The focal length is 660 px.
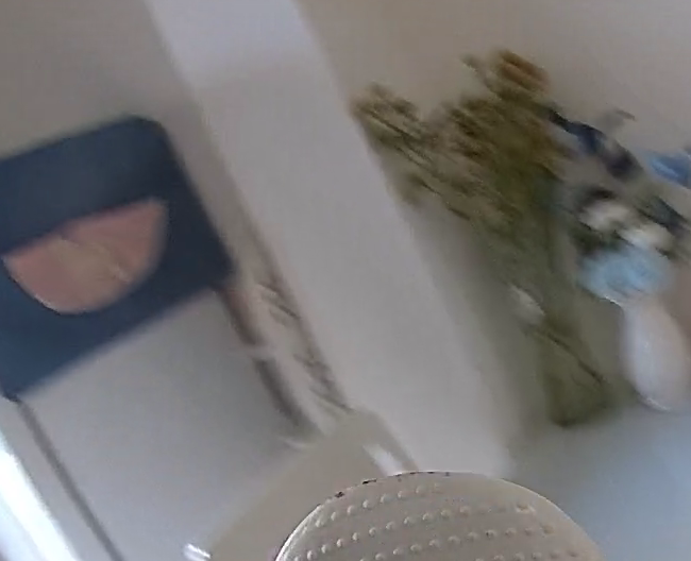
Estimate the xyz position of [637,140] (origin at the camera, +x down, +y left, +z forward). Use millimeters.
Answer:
(-211, -375, 817)

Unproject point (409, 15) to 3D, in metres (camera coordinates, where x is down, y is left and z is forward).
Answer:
(-0.409, -0.080, 0.935)

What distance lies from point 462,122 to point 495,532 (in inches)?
33.70

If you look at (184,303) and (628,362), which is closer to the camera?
(628,362)

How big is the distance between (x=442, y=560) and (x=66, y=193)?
3.797 ft

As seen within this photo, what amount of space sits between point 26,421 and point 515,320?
77.1cm

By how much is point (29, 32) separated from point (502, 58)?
1272mm

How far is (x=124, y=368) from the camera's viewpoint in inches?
43.74

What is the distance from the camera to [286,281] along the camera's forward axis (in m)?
1.008

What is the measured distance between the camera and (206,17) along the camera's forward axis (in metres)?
0.936

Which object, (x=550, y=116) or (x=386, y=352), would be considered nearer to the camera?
(x=550, y=116)

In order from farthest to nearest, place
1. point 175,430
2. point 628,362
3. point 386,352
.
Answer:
1. point 175,430
2. point 386,352
3. point 628,362

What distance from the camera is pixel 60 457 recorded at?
0.977m

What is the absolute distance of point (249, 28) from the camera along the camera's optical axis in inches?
35.40

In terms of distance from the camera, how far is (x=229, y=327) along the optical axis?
1.296 meters

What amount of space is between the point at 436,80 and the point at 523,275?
0.323 meters

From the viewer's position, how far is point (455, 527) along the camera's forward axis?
0.102 meters

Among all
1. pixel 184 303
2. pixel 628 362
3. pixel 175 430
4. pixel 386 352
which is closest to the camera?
pixel 628 362

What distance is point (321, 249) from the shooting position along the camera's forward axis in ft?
3.112

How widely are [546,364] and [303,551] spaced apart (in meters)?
0.846

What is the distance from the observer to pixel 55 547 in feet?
3.254

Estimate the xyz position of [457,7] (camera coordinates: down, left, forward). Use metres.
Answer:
(-0.410, -0.142, 0.897)

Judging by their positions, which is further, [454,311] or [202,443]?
[202,443]
